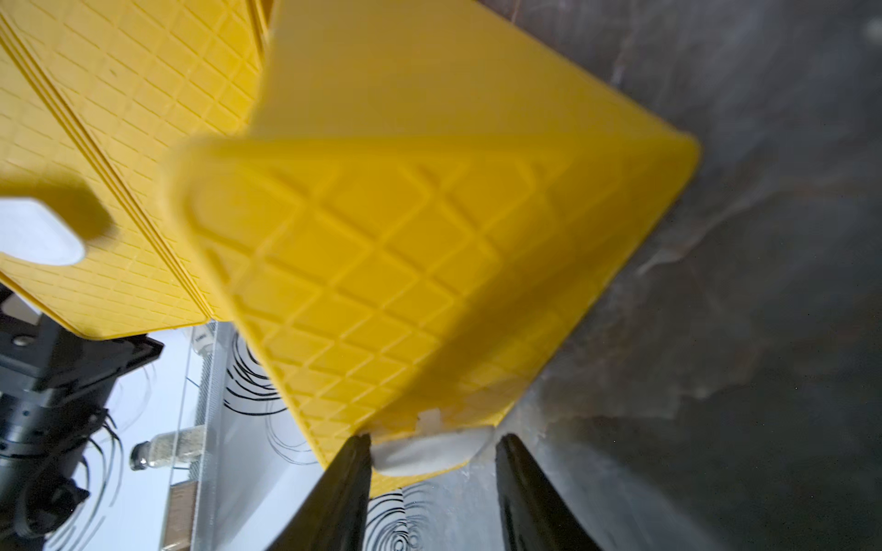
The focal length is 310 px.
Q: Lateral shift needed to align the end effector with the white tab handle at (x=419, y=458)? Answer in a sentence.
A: The left/right gap between the gripper fingers and the white tab handle at (x=419, y=458) measures 0.005 meters left.
